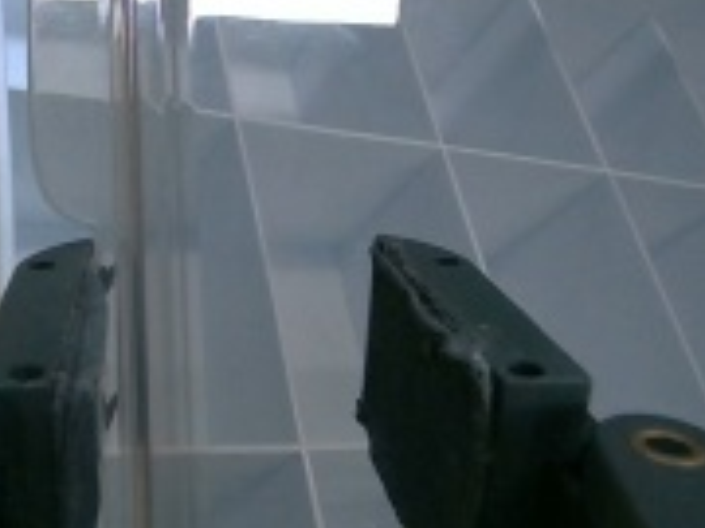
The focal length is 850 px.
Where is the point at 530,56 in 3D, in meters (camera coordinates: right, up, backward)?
(0.052, 0.064, -0.275)

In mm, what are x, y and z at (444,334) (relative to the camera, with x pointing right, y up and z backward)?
(8, -7, -84)

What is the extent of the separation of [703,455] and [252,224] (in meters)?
0.141

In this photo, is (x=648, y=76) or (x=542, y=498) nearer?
(x=542, y=498)

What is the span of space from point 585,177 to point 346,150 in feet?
0.292

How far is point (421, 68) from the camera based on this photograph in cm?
25.6

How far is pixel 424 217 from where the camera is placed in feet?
0.785

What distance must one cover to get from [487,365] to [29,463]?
1.59 inches

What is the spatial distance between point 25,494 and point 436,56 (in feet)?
0.696

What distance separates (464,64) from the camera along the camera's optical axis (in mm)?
264

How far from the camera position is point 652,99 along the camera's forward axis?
0.978 feet

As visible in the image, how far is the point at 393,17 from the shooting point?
0.813ft

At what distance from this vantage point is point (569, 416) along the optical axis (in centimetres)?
7.6

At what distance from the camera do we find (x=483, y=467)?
0.077m

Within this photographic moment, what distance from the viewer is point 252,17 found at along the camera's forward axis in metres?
0.224

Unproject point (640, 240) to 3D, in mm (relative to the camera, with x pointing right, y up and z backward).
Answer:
(84, 7, -281)

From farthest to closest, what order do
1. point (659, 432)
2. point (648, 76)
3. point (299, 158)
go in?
1. point (648, 76)
2. point (299, 158)
3. point (659, 432)

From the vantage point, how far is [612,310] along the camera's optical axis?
26.4 centimetres

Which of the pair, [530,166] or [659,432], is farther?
[530,166]

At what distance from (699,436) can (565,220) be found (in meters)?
0.198

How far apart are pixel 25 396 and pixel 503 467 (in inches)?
1.61

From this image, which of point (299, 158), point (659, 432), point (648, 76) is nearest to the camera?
point (659, 432)
